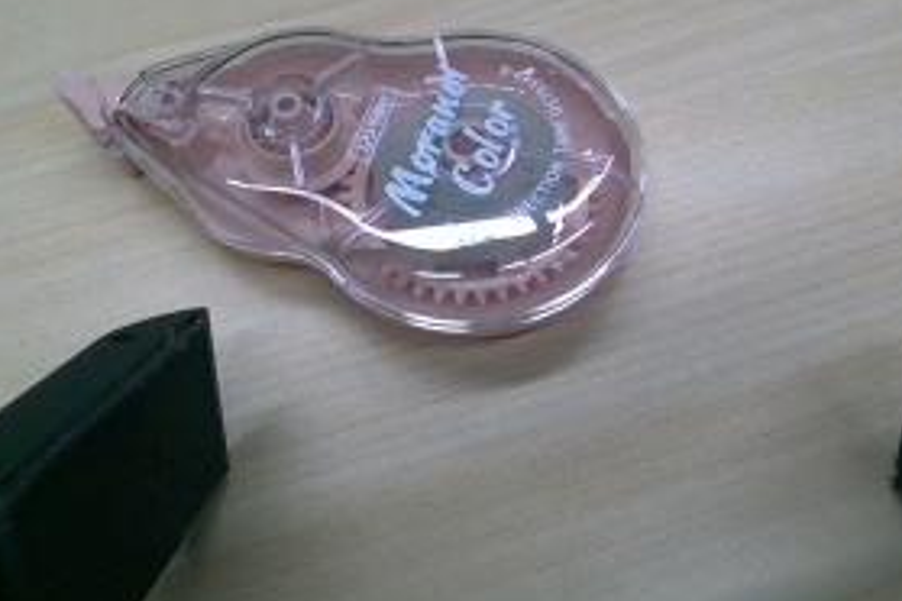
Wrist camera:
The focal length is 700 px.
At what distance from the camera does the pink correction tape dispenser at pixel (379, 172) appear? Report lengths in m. 0.102 meters
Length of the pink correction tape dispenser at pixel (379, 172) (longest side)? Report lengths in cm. 7.8 centimeters
